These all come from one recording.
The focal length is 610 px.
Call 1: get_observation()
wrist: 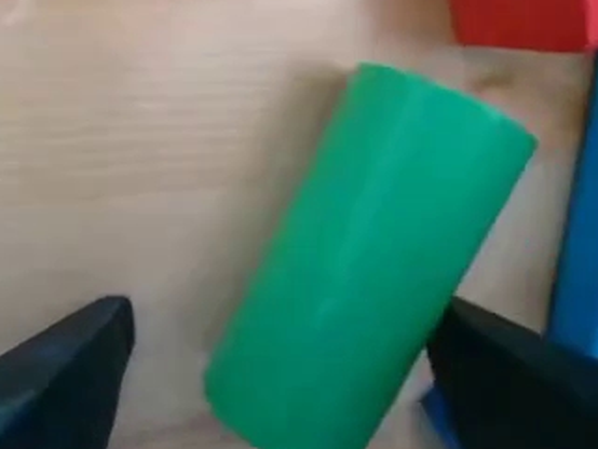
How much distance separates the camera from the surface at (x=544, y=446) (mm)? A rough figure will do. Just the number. 84
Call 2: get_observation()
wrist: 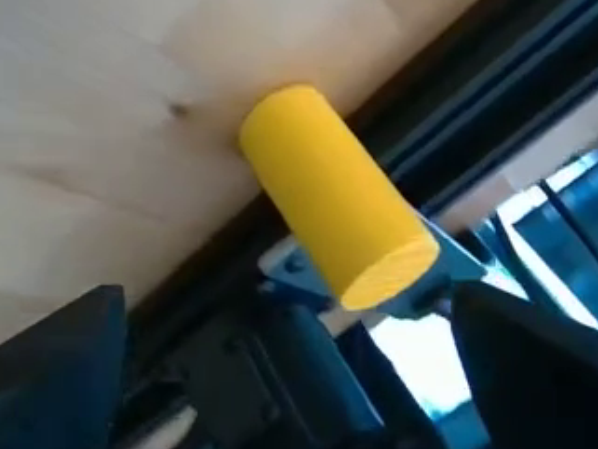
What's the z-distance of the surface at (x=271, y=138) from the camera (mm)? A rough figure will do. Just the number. 177
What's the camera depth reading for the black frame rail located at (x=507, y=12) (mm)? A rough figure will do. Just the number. 200
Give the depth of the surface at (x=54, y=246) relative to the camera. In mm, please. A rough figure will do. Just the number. 181
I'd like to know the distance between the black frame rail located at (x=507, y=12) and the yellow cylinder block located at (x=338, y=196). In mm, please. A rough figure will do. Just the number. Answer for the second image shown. 88
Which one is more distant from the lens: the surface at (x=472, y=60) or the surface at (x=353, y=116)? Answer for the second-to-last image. surface at (x=472, y=60)
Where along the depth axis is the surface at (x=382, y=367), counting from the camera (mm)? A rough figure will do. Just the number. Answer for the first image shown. 90
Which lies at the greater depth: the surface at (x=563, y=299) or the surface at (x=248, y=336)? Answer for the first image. surface at (x=563, y=299)
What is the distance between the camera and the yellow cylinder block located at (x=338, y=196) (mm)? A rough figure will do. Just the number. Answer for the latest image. 168
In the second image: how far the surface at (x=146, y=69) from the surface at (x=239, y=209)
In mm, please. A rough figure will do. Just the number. 78
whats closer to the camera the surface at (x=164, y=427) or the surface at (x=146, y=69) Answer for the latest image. surface at (x=146, y=69)
